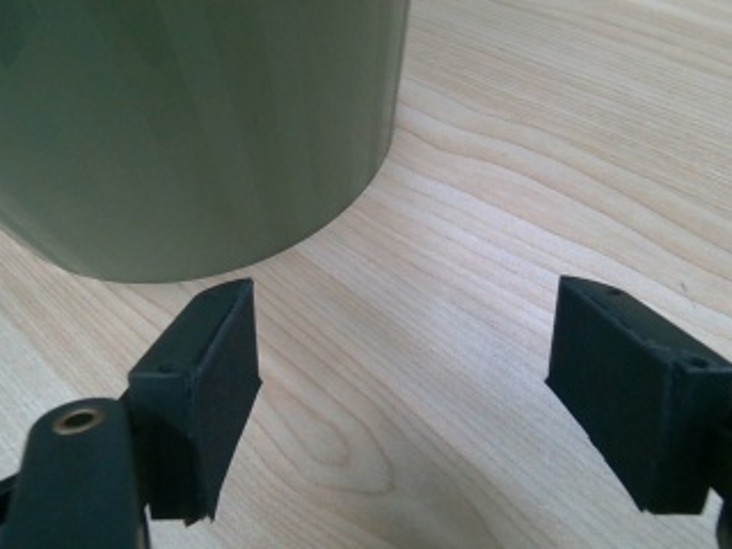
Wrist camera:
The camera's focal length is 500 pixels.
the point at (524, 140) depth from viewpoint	19.2 centimeters
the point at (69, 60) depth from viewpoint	8.9 centimeters
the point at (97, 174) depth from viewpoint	11.4 centimeters
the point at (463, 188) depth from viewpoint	18.0 centimeters
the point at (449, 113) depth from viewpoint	20.3 centimeters
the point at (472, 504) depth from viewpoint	12.4 centimeters
